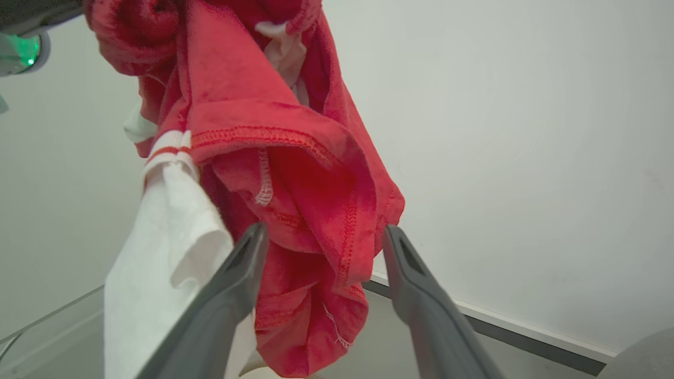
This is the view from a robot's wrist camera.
Operator: Point <476, 231> — depth?
A. 62.9 cm
B. 137.5 cm
Robot: A
Operator: Tell me which of point <450, 348> and point <222, 95> is more distant from the lens.
A. point <222, 95>
B. point <450, 348>
Robot: A
Operator: What's the distance from my viewpoint to point <422, 216>?
A. 158.7 cm
B. 68.5 cm
C. 104.3 cm
Robot: B
Operator: Work out how far point <511, 338> is from the camera's viewpoint.
A. 65.1 cm
B. 25.9 cm
C. 41.0 cm
Robot: A
Operator: How far into the scene is point <598, 208>, counting from the camera?
A. 50.3 cm
B. 107.5 cm
Robot: A
Operator: need distance point <598, 208> to point <511, 338>
A. 65.2 cm
B. 18.9 cm
C. 10.1 cm
D. 35.1 cm
Robot: D
Operator: Say how far point <476, 231> is from point <450, 348>.
A. 110.0 cm
B. 63.2 cm
Robot: B
Operator: How far is point <75, 63> from where the picture was taken?
A. 33.9 cm
B. 59.0 cm
C. 19.5 cm
Robot: B
